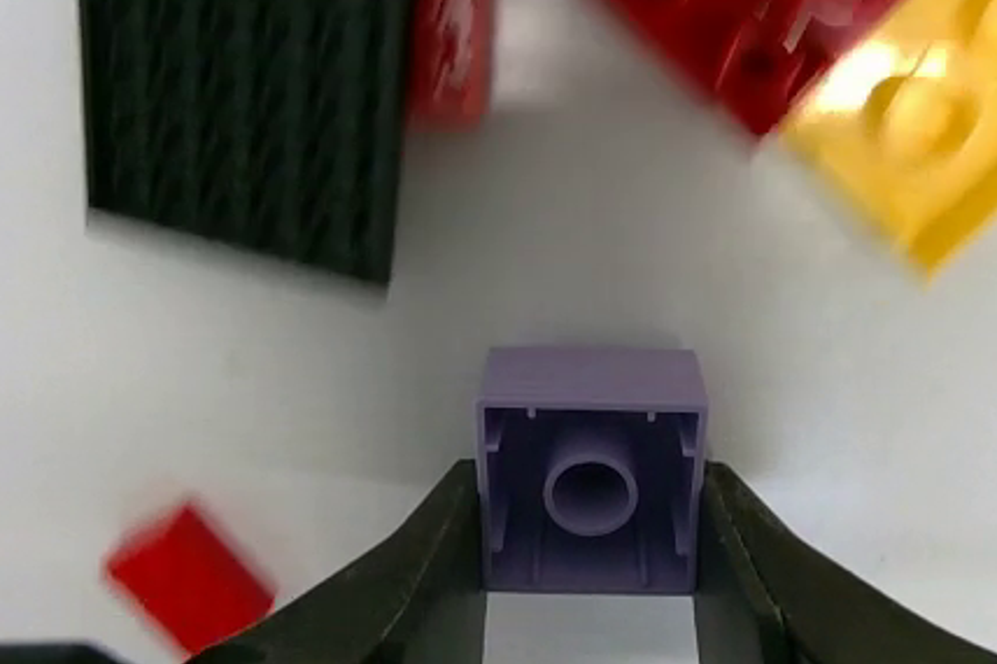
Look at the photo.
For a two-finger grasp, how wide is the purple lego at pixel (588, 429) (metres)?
0.03 metres
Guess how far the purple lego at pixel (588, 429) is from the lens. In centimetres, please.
13 centimetres
